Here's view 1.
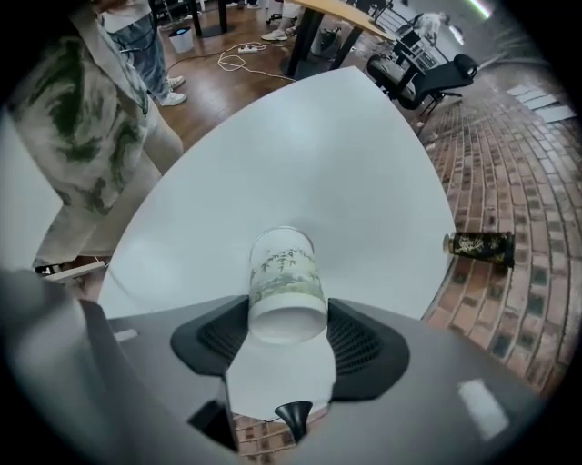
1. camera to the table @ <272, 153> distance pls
16.2 cm from the camera.
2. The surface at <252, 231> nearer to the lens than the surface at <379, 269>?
yep
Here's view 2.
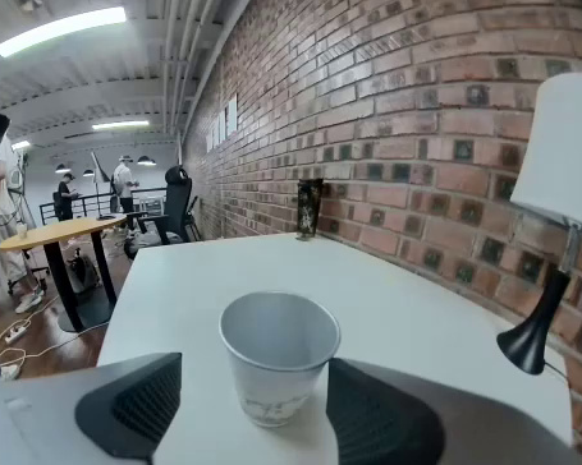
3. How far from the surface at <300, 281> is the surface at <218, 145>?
187.1 cm or so.
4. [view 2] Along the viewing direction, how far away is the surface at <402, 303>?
It's 30.1 cm away.
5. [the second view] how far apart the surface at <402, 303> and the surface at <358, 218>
I get 31.9 cm.
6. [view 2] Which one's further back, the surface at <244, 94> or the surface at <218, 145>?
My answer is the surface at <218, 145>.
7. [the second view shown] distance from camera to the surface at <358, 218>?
Estimated at 57.9 cm.
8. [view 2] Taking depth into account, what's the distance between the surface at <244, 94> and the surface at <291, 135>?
Around 69.1 cm.
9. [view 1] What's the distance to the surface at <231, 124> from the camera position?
Looks like 14.8 cm.
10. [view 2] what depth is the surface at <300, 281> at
35.1 cm, roughly.
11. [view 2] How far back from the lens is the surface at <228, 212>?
Looks like 166.6 cm.
